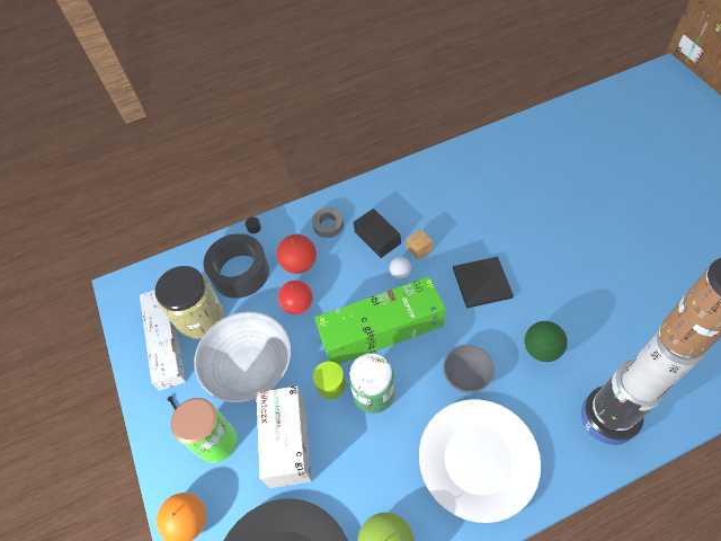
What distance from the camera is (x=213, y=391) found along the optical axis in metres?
0.927

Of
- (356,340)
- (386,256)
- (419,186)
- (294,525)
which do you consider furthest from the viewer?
(419,186)

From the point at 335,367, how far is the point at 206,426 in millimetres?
220

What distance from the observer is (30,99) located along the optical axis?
2.438 m

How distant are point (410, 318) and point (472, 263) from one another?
19.1cm

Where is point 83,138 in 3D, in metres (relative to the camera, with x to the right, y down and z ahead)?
(-1.100, -0.526, 2.296)

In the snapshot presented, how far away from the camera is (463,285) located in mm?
1027

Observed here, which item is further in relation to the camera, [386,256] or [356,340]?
[386,256]

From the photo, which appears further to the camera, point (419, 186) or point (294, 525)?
point (419, 186)

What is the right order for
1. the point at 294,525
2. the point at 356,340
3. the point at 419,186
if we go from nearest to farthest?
the point at 294,525
the point at 356,340
the point at 419,186

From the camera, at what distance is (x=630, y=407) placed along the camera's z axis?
769mm

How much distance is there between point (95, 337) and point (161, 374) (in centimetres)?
101.4

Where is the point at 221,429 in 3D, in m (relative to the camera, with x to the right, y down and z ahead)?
(-0.203, 0.233, 0.840)

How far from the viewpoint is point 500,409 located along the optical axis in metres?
0.901

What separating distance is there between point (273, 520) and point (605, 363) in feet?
1.907

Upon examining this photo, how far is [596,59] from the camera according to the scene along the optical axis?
7.662 ft

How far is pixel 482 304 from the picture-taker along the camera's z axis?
39.96 inches

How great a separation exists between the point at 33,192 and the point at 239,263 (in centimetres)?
148.5

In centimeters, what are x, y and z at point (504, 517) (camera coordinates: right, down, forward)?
(20.5, 35.3, 81.9)

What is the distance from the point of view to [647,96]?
1.253 m

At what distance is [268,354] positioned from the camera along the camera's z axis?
989mm

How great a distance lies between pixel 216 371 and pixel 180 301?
13.7cm
